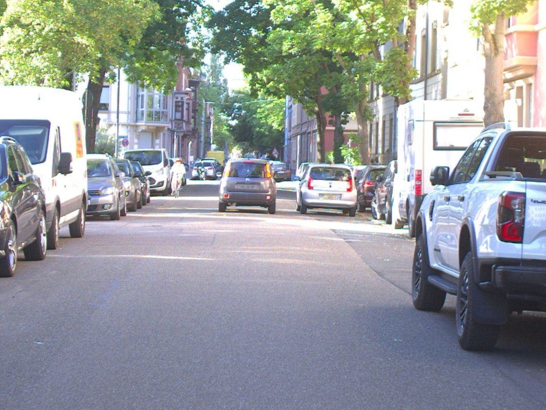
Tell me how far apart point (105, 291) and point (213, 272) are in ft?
9.10

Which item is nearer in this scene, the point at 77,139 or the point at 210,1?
the point at 77,139

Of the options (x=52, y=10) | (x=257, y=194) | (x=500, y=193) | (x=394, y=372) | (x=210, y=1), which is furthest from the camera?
(x=210, y=1)

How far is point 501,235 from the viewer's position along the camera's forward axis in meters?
11.4

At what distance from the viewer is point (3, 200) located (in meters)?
18.4

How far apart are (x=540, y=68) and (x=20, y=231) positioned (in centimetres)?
2350

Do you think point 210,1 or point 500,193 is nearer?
point 500,193

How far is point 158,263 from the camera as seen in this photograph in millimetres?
21055

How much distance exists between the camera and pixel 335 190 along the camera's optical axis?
4369 centimetres

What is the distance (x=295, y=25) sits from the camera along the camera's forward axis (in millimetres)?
70462

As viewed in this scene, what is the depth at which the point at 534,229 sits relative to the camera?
11.2 m

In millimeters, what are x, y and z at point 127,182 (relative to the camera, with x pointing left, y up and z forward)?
(3417, 525, 35646)

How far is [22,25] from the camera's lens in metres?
39.7

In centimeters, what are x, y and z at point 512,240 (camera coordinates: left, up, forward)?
(-175, -26, 1111)

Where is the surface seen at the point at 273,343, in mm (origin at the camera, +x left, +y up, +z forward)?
(-3, -1116, 12395)

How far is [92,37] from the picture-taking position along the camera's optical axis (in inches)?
1510

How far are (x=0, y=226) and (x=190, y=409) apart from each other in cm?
964

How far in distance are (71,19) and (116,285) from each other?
21.6m

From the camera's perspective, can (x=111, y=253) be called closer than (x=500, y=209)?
No

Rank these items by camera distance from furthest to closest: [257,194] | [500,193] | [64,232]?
[257,194] → [64,232] → [500,193]

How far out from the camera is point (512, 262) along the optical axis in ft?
36.5

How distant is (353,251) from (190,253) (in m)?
3.69

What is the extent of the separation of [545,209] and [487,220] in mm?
812
